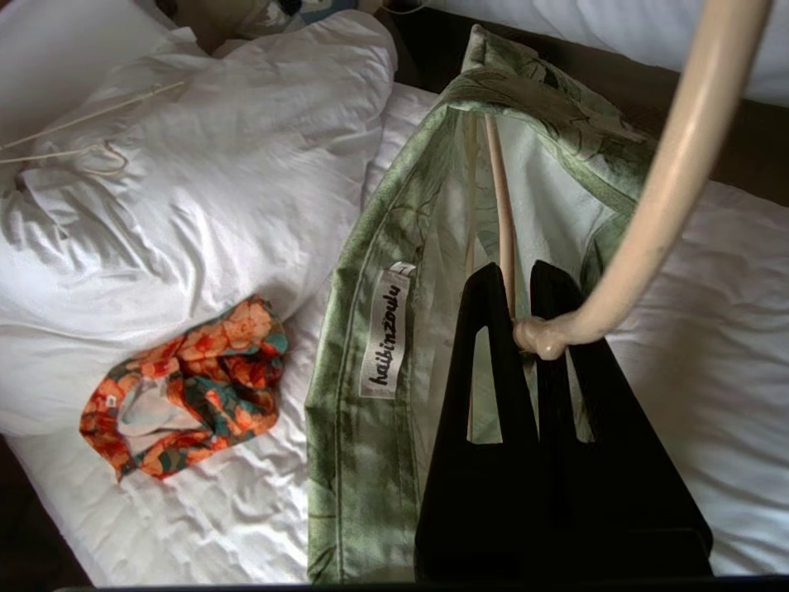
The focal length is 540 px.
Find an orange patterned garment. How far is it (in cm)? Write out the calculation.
Position in the image: (182, 398)
Endpoints: (163, 343), (218, 452)
Apparent span = sqrt((218 - 163)^2 + (452 - 343)^2) = 122 px
Actual span: about 22.6 cm
Distance from the camera = focal length * actual span / apparent span = 540 * 22.6 / 122 = 100.0 cm
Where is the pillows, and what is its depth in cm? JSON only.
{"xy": [149, 181], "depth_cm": 90.6}
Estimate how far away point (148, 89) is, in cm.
114.8
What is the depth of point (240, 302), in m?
0.99
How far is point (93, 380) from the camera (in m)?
1.03
